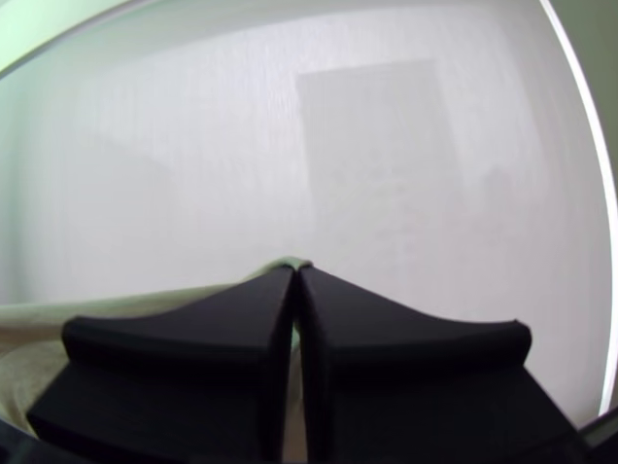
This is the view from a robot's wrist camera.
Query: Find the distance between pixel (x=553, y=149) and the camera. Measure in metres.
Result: approximately 0.521 m
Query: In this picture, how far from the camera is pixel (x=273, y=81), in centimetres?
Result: approximately 56.9 cm
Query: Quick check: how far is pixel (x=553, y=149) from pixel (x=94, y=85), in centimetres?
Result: approximately 101.5 cm
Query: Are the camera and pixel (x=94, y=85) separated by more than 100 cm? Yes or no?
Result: no
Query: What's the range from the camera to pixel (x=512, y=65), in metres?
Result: approximately 0.528 m
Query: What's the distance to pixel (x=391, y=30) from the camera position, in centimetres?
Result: approximately 55.0 cm
